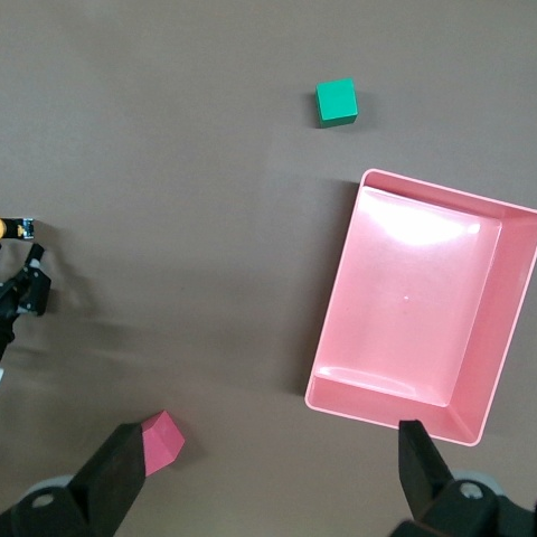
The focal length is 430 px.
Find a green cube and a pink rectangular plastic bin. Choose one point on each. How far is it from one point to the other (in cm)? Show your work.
Green cube: at (336, 94), depth ≈ 57.3 cm
Pink rectangular plastic bin: at (437, 260), depth ≈ 64.5 cm
Difference across the image ≈ 26.9 cm
Depth difference = 64.5 − 57.3 = 7.2 cm
Total distance = √(difference across the image² + depth difference²) = √(26.9² + 7.2²) = 27.8 cm
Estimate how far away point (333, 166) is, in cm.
63.4
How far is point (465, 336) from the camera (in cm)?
65.7
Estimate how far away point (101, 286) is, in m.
0.658
